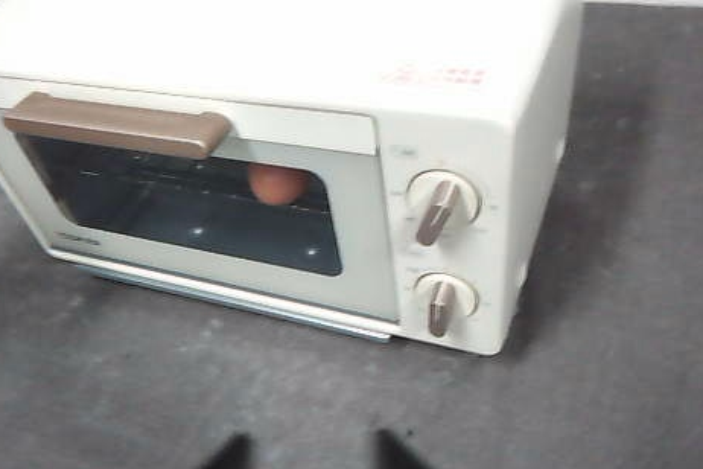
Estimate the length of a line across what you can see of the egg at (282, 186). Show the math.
True span: about 3.3 cm
Opposite edges: (249, 181), (303, 190)
Span in pixels = sqrt((303 - 249)^2 + (190 - 181)^2) = 55 px
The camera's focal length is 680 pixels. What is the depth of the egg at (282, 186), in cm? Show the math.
Distance from the camera = focal length * true span / span in pixels = 680 * 3.3 / 55 = 40.8 cm
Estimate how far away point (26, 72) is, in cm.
38.9
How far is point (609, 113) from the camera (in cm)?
58.5
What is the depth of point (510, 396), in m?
0.431
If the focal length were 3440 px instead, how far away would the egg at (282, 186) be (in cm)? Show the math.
Distance from the camera = focal length * true span / span in pixels = 3440 * 3.3 / 55 = 206.4 cm
